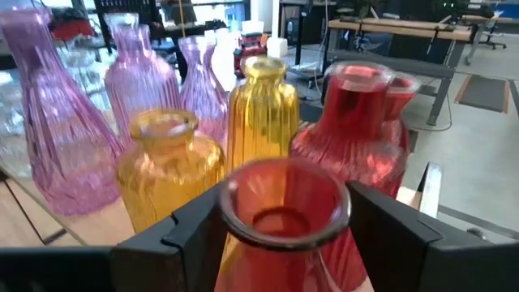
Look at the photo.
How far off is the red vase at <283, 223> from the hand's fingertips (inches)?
0.6 in

